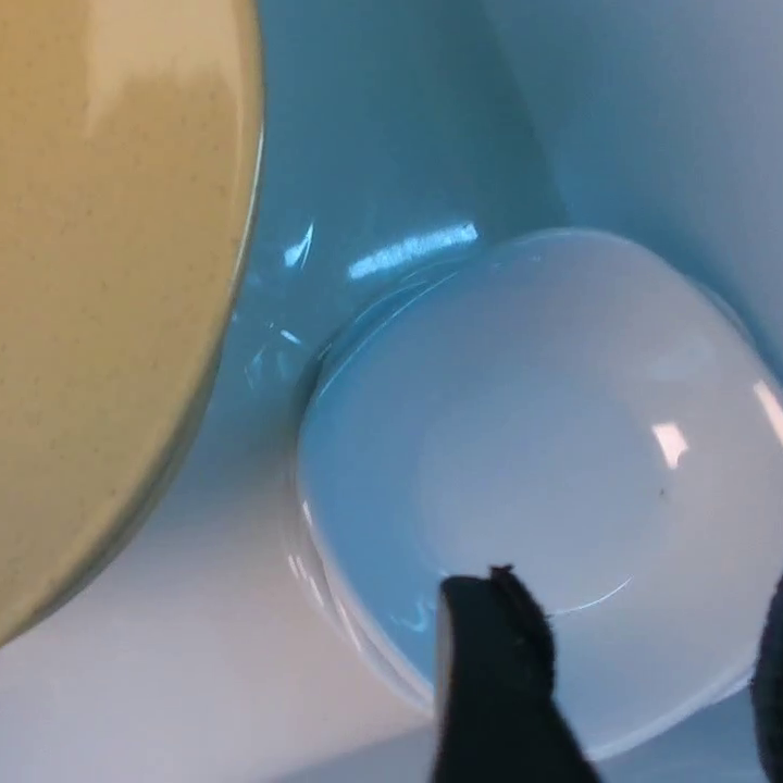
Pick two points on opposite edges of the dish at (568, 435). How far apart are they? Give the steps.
Real size ≈ 13.1 cm
Edge pixels: (341, 613), (773, 378)
Apparent size = sqrt((773 - 341)^2 + (613 - 378)^2) = 492 px
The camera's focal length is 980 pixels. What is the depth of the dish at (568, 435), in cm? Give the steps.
Distance from the camera = focal length * real size / apparent size = 980 * 13.1 / 492 = 26.1 cm
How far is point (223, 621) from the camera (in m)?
0.33
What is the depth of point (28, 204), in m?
0.20
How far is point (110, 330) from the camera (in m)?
0.17
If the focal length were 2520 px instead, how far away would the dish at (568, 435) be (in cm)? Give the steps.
Distance from the camera = focal length * real size / apparent size = 2520 * 13.1 / 492 = 67.1 cm
